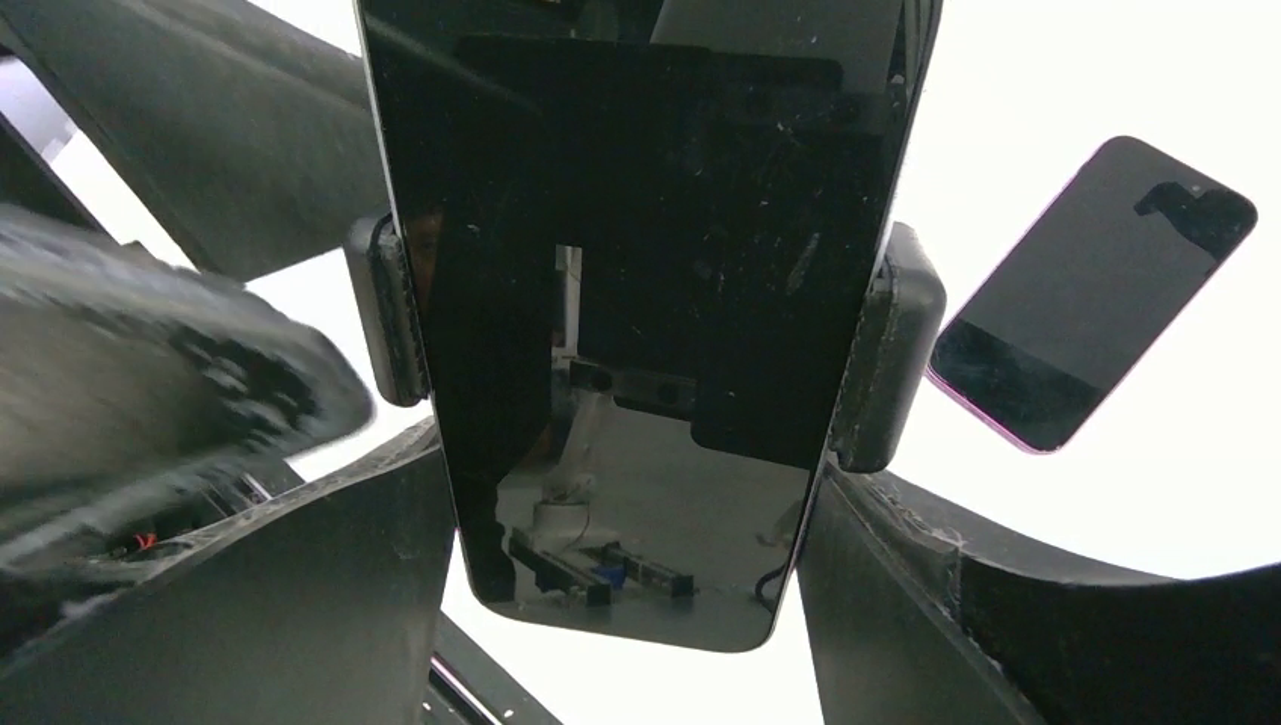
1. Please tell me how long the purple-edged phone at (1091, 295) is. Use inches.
6 in
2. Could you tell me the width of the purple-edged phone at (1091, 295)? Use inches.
3 in
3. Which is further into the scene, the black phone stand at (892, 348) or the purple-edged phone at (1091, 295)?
the purple-edged phone
